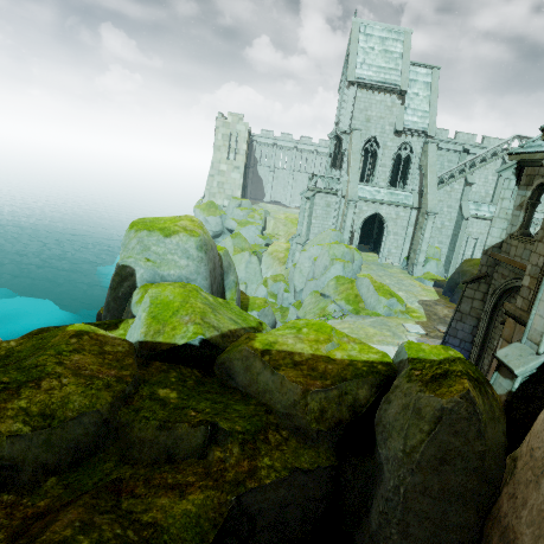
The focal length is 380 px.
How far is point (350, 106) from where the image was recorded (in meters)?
33.7

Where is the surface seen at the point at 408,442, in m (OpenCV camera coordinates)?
(1.60, 1.99, 4.29)

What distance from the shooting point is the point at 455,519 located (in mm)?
4120

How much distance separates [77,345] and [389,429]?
4.48 meters

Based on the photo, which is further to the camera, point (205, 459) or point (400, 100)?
point (400, 100)

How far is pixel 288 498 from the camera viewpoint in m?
4.53

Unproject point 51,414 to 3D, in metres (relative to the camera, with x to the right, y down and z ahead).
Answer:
(-2.49, 1.61, 4.45)

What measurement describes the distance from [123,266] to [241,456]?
6764 millimetres

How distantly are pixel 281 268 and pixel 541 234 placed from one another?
33.1 meters

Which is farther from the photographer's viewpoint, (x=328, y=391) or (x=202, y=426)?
(x=328, y=391)

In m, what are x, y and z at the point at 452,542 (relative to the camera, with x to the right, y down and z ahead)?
(2.06, 3.08, 4.12)

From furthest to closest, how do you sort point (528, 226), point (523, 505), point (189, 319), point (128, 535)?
point (528, 226), point (189, 319), point (523, 505), point (128, 535)

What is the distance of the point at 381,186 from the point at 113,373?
34160mm

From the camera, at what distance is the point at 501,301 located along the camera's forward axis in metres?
13.3

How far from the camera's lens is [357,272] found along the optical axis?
101ft

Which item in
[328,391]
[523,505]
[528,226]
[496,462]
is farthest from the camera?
[528,226]

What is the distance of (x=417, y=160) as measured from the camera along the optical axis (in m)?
35.1

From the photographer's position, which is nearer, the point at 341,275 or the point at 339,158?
the point at 341,275

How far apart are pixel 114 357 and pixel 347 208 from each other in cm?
2816

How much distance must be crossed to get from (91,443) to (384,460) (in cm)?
351

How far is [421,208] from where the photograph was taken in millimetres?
33131

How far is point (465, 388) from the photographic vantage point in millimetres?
4275

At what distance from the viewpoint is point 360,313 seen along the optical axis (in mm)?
22209
